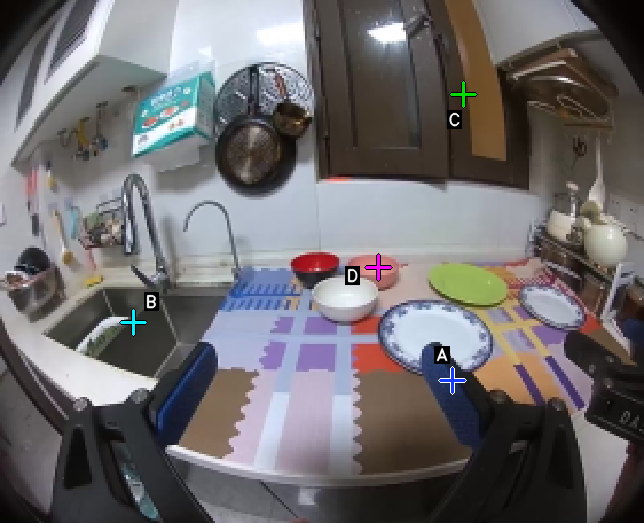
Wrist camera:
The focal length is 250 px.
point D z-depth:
596 mm
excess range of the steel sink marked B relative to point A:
434 mm
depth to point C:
489 mm
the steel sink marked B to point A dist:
696 mm
